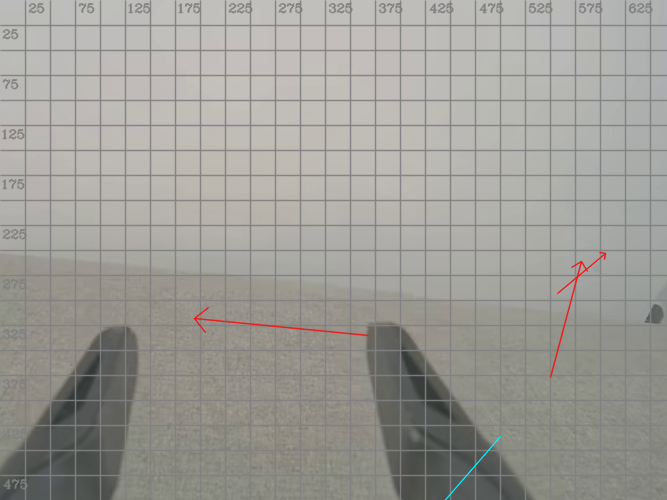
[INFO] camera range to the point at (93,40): 568 millimetres
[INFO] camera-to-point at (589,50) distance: 634 millimetres
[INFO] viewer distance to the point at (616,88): 658 millimetres
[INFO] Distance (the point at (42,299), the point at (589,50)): 578 millimetres
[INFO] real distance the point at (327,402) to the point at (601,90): 506 millimetres
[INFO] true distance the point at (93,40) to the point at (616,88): 551 millimetres
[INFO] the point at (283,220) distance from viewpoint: 682 millimetres
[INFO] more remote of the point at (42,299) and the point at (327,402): the point at (42,299)
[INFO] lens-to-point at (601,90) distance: 657 millimetres
